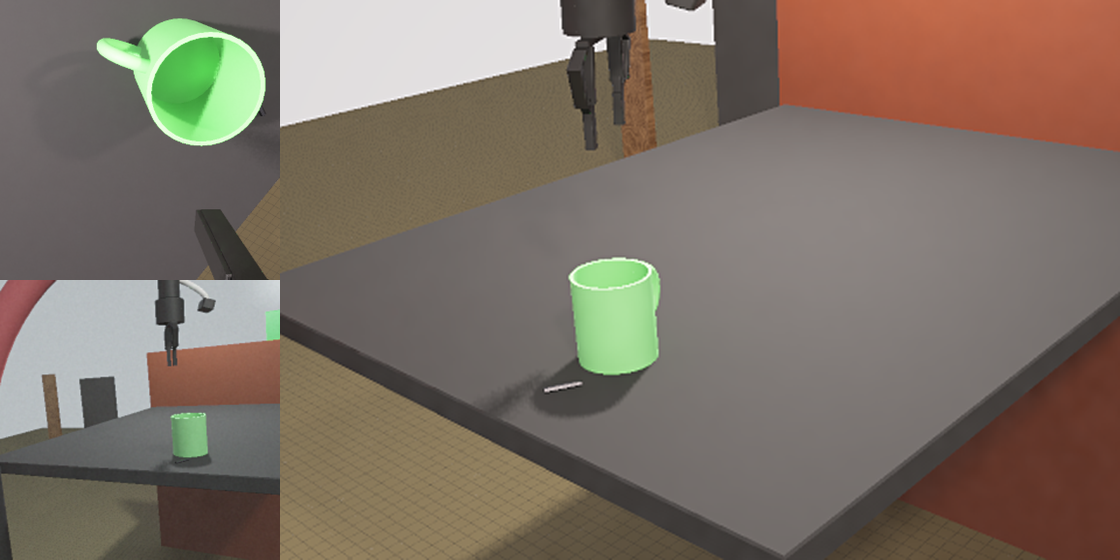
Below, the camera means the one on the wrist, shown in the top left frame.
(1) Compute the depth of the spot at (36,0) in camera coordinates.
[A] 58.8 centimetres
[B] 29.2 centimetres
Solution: B
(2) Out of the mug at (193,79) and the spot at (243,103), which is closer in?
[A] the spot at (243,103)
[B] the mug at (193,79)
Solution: A
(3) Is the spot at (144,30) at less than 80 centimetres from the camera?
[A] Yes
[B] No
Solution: A
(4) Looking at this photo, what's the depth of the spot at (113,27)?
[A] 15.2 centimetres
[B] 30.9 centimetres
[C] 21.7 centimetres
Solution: B
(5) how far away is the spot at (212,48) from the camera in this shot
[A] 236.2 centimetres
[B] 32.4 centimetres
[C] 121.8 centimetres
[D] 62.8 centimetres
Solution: B
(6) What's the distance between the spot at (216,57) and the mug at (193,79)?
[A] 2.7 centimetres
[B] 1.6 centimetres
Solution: A
